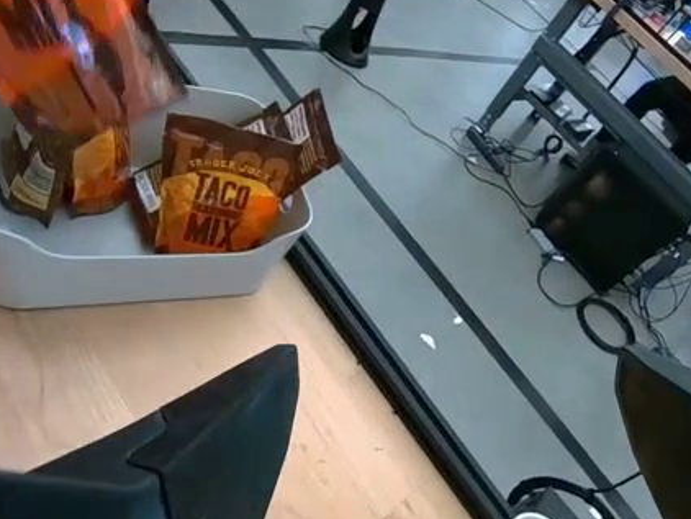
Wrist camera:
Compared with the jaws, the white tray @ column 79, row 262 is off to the left.
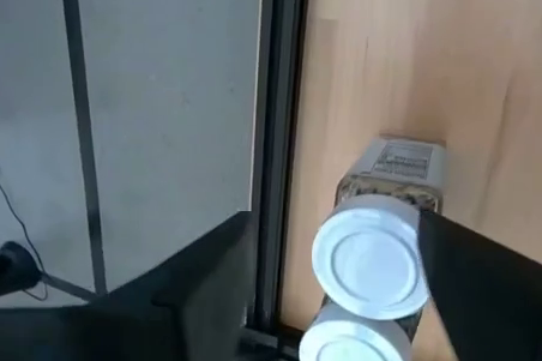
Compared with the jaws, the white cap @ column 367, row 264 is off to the right.
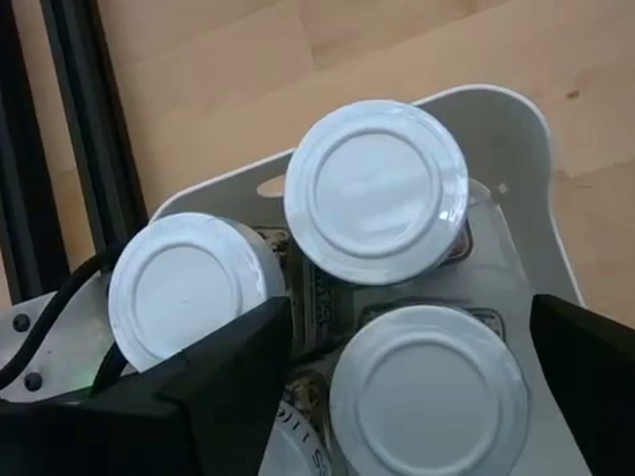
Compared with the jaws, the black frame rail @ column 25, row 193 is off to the left.
